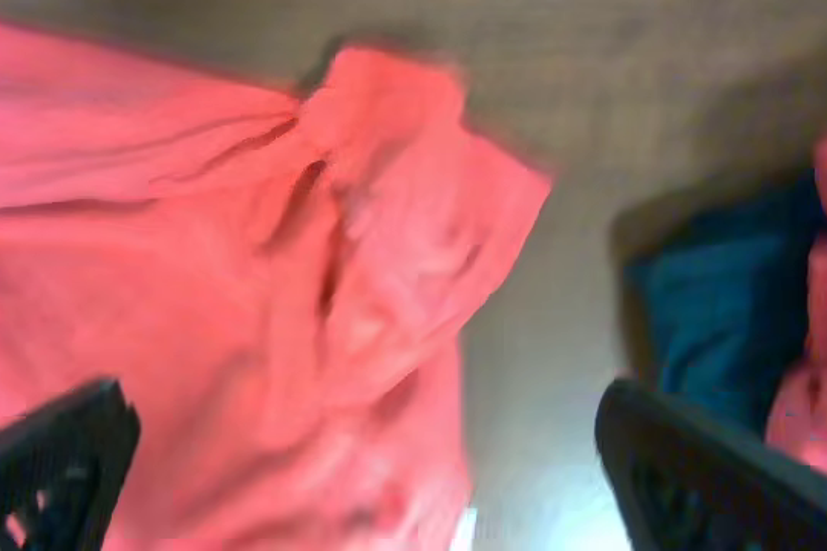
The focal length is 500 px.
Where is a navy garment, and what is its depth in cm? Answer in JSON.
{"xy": [722, 283], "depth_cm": 26.1}
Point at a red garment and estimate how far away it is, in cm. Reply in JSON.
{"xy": [179, 231], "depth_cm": 35.4}
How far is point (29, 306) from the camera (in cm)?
37.7
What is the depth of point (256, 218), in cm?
34.4
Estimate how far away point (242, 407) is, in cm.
35.0
